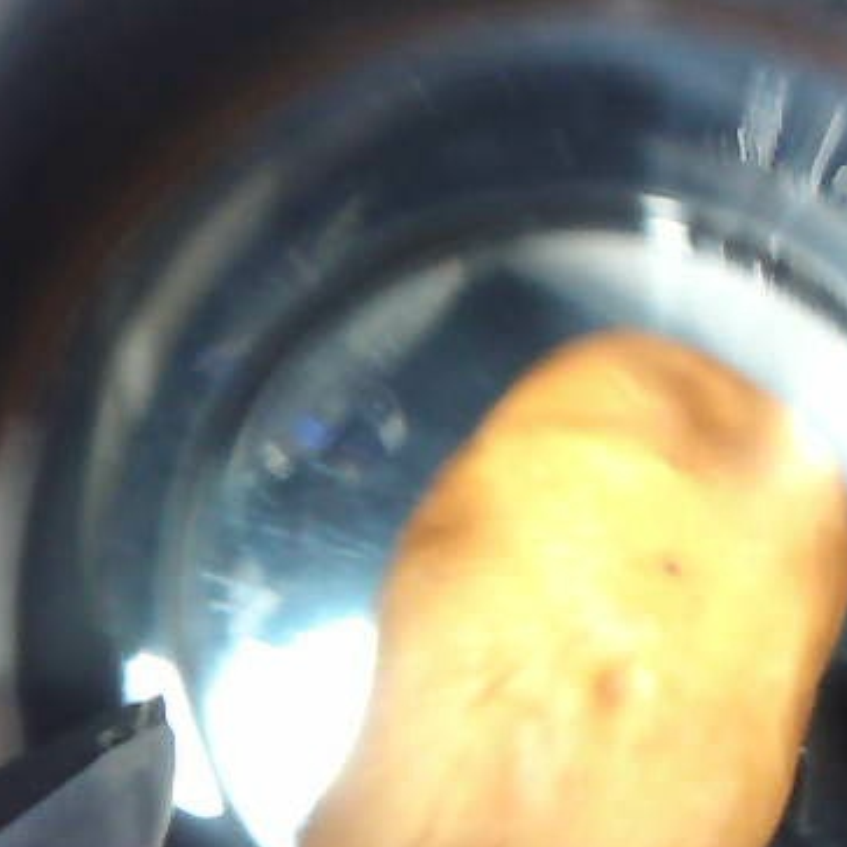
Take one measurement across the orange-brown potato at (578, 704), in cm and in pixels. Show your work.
Real size ≈ 4.9 cm
Edge pixels: (380, 641), (795, 774)
Size in the image = sqrt((795 - 380)^2 + (774 - 641)^2) = 436 px
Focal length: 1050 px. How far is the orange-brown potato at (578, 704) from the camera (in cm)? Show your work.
Depth = focal length * real size / size in the image = 1050 * 4.9 / 436 = 11.8 cm
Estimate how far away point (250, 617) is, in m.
0.180
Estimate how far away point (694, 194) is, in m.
0.171
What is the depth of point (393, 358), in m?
0.181
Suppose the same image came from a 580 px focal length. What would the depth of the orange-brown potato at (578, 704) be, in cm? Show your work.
Depth = focal length * real size / size in the image = 580 * 4.9 / 436 = 6.5 cm
